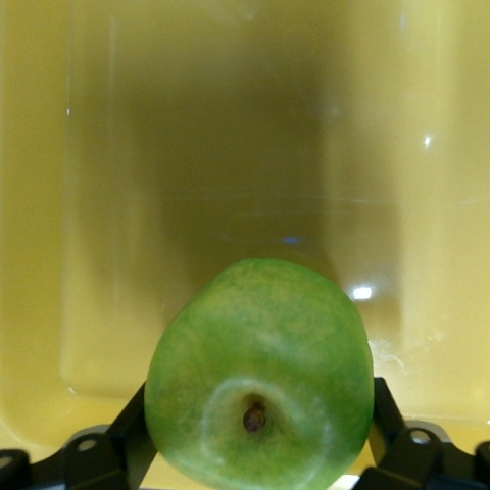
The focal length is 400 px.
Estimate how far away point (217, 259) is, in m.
0.182
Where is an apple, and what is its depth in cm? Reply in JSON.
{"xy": [258, 400], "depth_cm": 11.5}
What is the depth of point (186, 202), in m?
0.181
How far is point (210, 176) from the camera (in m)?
0.180
